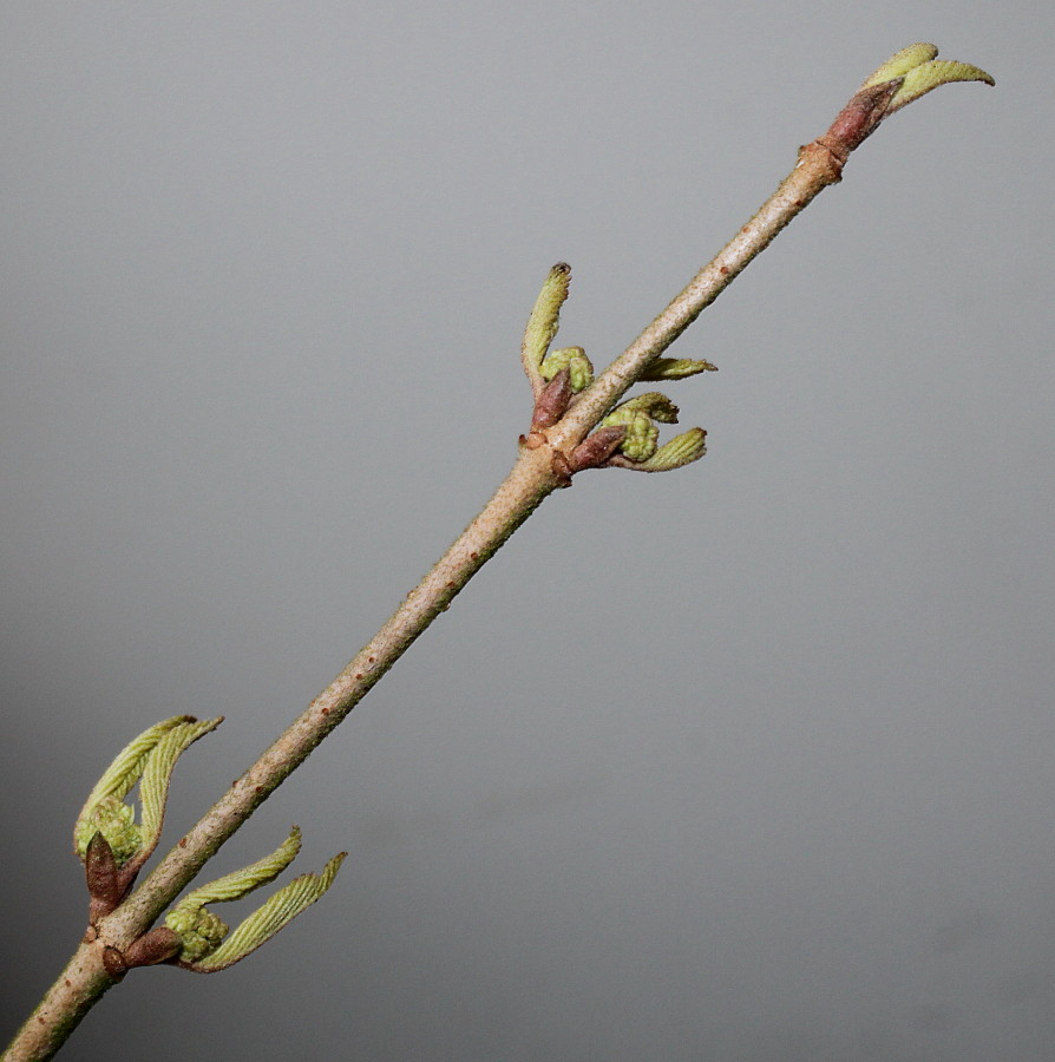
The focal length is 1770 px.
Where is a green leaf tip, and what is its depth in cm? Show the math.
Pixel: (253, 928)
Edges: (179, 954), (345, 852)
Span in pixels = √((345 − 179)² + (954 − 852)²) = 195 px
Actual span ≈ 1.6 cm
Distance from the camera = focal length × actual span ÷ span in pixels = 1770 × 1.6 ÷ 195 = 14.5 cm
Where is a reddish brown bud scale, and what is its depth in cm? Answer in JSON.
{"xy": [859, 118], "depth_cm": 14.4}
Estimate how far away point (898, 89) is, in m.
0.14
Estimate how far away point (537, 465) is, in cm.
14.5
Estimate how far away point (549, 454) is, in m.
0.15
